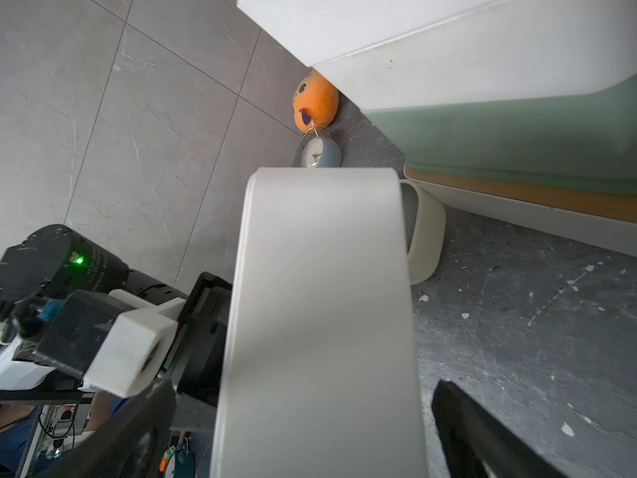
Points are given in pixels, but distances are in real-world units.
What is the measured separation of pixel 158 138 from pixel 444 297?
2.162ft

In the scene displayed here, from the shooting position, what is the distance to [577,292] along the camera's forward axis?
25.0 cm

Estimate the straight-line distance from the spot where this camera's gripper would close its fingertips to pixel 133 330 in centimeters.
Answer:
8.3

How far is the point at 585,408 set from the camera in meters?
0.23

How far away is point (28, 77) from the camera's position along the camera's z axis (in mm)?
476

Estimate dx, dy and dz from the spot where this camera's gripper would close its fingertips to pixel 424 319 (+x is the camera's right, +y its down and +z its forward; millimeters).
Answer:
(138, 45, 253)

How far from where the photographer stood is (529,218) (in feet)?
0.83

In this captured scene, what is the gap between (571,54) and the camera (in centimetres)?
10.7

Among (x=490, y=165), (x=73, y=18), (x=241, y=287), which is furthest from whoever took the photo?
(x=73, y=18)

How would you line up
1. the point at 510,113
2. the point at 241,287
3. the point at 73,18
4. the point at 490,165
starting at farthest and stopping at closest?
the point at 73,18, the point at 490,165, the point at 510,113, the point at 241,287

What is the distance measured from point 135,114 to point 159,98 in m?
0.06

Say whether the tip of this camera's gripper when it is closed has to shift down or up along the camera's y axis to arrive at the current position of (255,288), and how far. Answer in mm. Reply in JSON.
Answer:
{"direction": "up", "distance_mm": 35}

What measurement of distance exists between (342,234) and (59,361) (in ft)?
0.42

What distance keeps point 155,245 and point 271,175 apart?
0.68 m

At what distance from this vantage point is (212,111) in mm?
658

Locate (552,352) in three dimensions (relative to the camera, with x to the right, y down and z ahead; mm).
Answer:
(212, 96, 253)

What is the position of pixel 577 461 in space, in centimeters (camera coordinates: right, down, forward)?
(21.0, 16.8, 22.7)

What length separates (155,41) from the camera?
568 millimetres

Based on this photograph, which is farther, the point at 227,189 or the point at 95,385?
the point at 227,189

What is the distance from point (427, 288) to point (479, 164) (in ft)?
0.56

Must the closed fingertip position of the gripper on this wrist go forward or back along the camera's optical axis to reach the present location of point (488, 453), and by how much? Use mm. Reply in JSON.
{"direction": "back", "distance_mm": 22}

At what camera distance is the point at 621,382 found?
221 millimetres

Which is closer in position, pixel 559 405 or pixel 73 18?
pixel 559 405

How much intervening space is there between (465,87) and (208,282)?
20.7 cm

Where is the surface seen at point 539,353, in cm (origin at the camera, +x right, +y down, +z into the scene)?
(20.5, 10.0, 25.9)

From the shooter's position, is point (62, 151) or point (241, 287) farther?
point (62, 151)

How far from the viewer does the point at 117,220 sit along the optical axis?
1.965 ft
